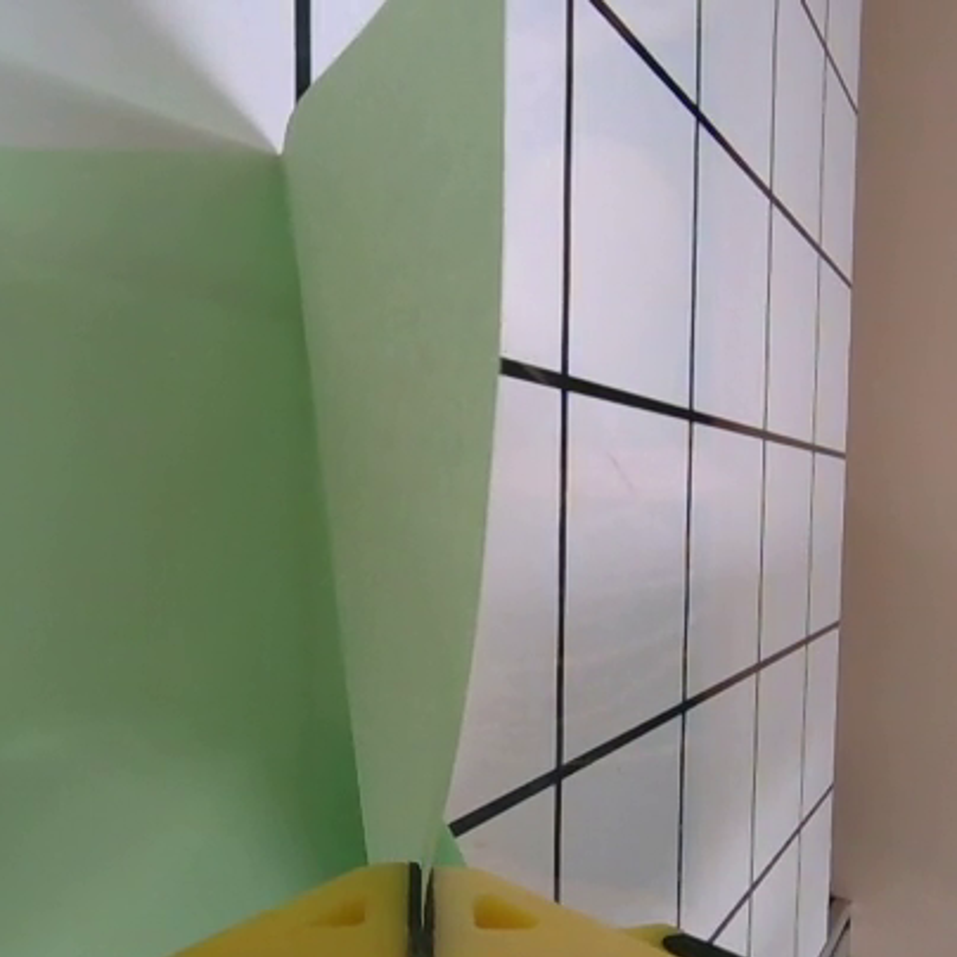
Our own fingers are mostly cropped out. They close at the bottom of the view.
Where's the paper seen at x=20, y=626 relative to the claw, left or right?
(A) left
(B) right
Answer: (A)
